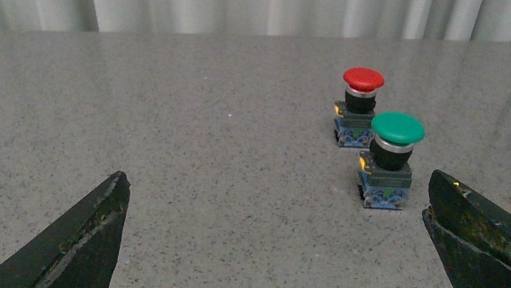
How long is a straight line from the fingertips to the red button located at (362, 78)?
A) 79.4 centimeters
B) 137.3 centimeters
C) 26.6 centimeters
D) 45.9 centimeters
C

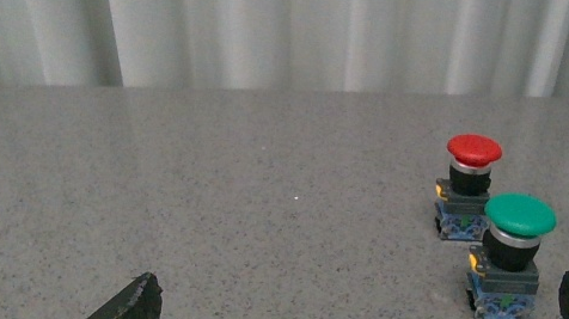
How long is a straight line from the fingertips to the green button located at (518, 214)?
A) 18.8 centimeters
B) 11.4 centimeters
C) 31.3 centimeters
A

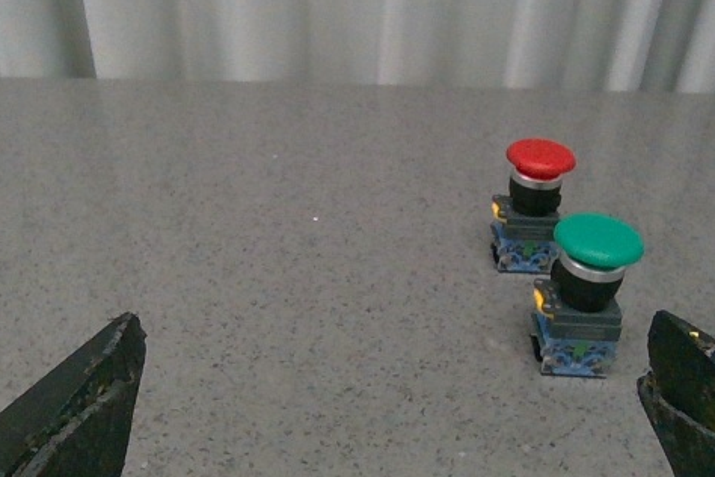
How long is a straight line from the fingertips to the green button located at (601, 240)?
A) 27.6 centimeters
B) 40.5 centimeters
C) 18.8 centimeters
C

